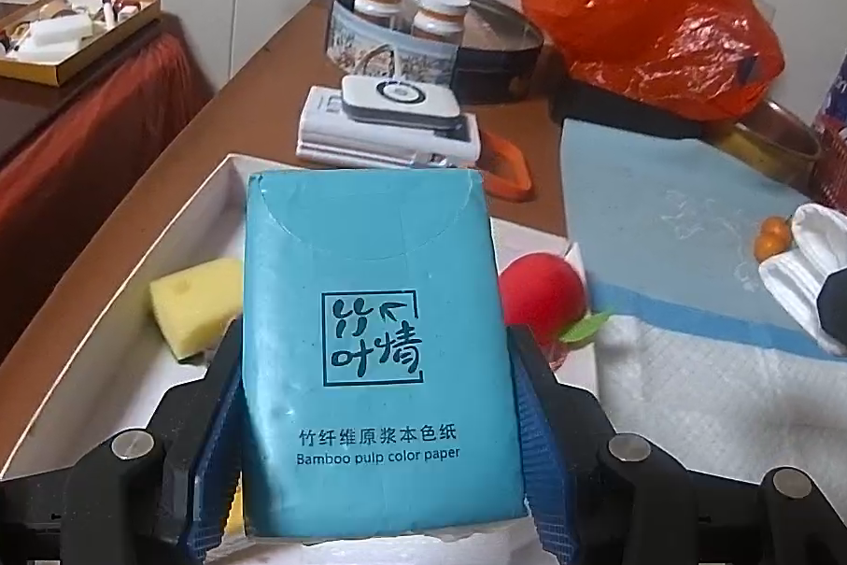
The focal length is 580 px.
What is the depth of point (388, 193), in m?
0.113
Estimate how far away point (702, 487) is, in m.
0.069
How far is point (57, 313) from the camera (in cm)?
29.6
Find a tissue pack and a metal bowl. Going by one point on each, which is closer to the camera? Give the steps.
Tissue pack: at (376, 360), depth ≈ 9.7 cm
Metal bowl: at (755, 145), depth ≈ 55.5 cm
Compare the depths: 9.7 < 55.5
Closer to the camera: tissue pack
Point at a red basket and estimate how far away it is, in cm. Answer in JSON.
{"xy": [839, 178], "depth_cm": 56.3}
